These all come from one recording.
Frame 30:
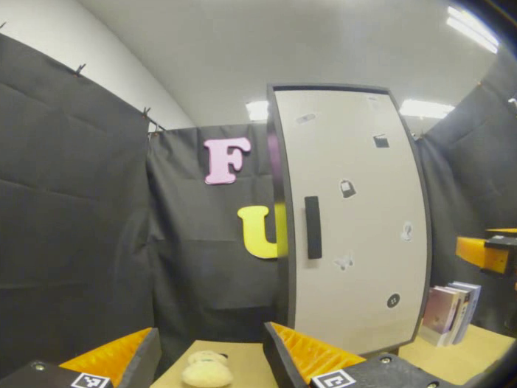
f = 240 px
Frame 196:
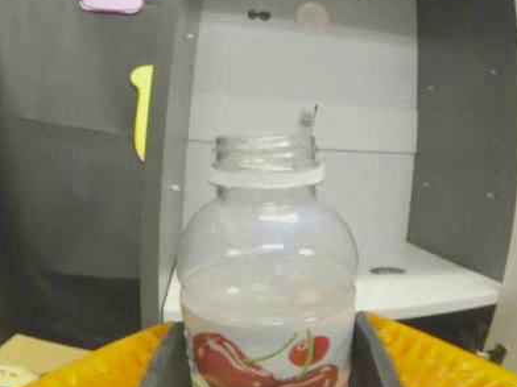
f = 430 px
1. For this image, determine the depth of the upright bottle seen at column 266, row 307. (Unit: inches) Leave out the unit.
5.6
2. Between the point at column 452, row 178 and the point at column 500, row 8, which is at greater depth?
point at column 452, row 178
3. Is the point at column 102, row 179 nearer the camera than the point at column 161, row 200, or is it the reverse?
point at column 161, row 200
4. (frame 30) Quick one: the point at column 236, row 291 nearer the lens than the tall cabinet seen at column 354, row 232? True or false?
False
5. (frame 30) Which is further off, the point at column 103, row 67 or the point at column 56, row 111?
point at column 103, row 67
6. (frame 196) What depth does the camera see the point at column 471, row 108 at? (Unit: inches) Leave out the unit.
21.0
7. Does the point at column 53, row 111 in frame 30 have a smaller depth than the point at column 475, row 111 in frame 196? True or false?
False
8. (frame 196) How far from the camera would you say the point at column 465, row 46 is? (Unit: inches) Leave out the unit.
20.9
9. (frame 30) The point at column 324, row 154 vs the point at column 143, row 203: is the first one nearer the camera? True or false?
True
